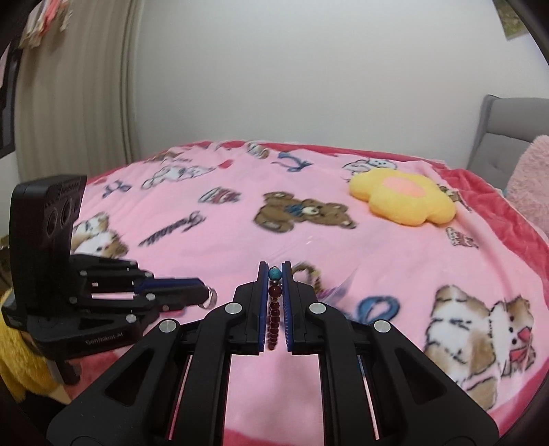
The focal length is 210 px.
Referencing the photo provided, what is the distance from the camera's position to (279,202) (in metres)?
0.525

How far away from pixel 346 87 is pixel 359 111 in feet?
0.553

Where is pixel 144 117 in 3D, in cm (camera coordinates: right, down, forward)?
(-135.7, -103.9, 173.7)

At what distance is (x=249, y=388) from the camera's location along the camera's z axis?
0.160 m

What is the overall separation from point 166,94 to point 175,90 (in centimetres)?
11.9

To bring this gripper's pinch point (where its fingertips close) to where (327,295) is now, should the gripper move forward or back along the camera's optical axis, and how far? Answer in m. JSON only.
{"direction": "forward", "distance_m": 0.139}

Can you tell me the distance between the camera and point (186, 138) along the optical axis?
164.4cm

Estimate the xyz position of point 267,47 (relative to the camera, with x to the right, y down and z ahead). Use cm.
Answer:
(-3.8, -112.0, 107.3)

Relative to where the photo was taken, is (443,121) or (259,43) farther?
(259,43)

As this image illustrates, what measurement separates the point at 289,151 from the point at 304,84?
49.7 centimetres

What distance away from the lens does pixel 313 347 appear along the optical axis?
6.6cm

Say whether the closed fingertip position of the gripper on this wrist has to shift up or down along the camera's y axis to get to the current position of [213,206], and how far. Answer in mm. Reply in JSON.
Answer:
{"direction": "up", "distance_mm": 59}

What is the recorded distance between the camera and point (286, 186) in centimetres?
61.6

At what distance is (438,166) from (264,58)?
1.238 metres

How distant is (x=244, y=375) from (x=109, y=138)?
7.636 ft

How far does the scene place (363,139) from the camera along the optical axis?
3.732ft

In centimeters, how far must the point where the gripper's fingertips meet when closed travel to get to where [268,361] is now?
13.5

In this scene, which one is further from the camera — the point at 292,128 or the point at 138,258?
the point at 292,128

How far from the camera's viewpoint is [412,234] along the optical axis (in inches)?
14.78

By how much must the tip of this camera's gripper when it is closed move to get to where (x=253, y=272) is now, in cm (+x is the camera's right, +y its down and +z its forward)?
(-3.1, 5.0, 18.7)

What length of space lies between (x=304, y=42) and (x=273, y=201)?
1.161 m

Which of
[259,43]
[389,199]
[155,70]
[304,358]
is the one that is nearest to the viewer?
[304,358]

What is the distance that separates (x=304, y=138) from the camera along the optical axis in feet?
4.208

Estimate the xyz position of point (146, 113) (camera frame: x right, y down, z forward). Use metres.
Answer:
(-1.317, -1.067, 1.707)

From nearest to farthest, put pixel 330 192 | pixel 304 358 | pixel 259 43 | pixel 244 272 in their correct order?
pixel 304 358, pixel 244 272, pixel 330 192, pixel 259 43

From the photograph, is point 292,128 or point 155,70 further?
point 155,70

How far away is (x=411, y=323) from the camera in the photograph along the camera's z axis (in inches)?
8.00
